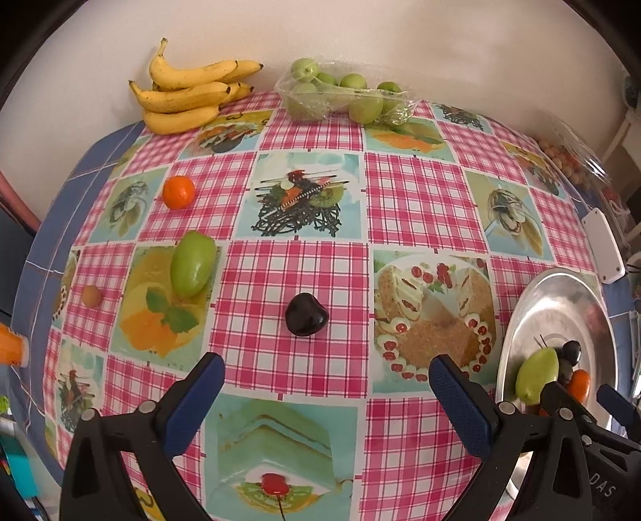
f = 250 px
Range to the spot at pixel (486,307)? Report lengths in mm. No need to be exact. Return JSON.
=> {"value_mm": 183}
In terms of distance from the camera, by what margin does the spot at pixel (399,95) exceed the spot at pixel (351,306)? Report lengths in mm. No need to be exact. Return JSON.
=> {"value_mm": 42}
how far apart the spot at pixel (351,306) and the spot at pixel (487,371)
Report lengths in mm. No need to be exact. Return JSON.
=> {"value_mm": 129}
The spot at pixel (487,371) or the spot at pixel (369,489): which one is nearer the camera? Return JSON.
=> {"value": "spot at pixel (369,489)"}
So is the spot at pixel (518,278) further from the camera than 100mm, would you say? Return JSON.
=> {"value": true}
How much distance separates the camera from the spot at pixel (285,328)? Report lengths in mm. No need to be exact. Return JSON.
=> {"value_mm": 180}
